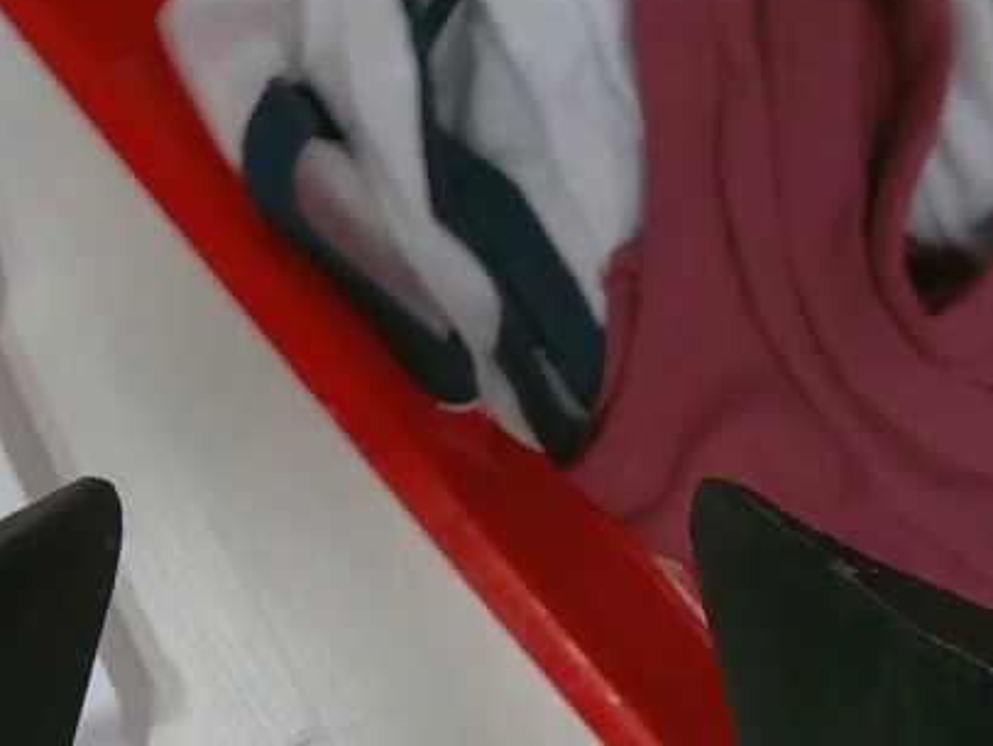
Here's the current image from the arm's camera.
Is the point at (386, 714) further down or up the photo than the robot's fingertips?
The point at (386, 714) is further down in the photo.
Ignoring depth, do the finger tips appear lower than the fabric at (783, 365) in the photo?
Yes.
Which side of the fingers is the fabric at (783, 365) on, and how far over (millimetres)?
Estimate: 92 millimetres right.
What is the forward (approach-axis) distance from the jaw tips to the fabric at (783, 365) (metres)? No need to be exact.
0.07 metres forward.
